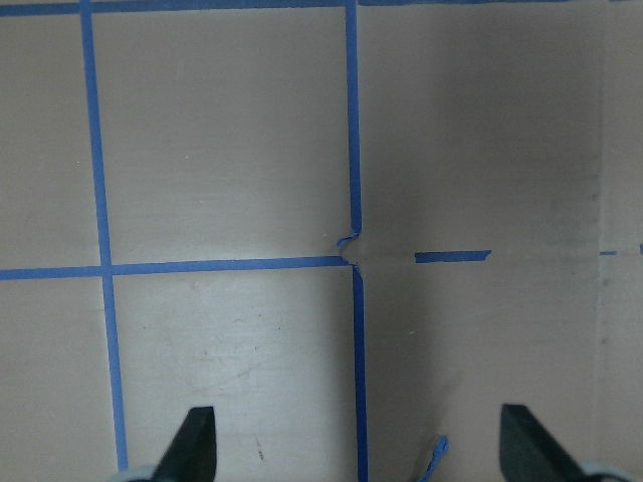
(1) How far does point (528,107) sit from point (423,276)?
[A] 28.0 in
[B] 18.0 in
[C] 11.6 in
[D] 7.5 in
Solution: D
(2) If you stretched a string from point (215,279) straight to point (10,358), how long would it be?
[A] 41.2 in
[B] 8.6 in
[C] 18.8 in
Solution: B
(3) Estimate depth: point (215,279).
[A] 28.8 in
[B] 11.1 in
[C] 6.9 in
[D] 17.9 in
Solution: D
(4) need distance point (561,433) to point (90,29)
[A] 23.9 in
[B] 97.3 in
[C] 48.2 in
Solution: A
(5) What is the depth value of point (423,276)?
[A] 25.3 in
[B] 18.0 in
Solution: B
(6) Tell me the distance between the camera and point (10,358).
[A] 178.1 in
[B] 38.6 in
[C] 82.9 in
[D] 18.0 in
Solution: D
(7) Let me know the depth of point (451,370).
[A] 10.1 in
[B] 18.4 in
Solution: B
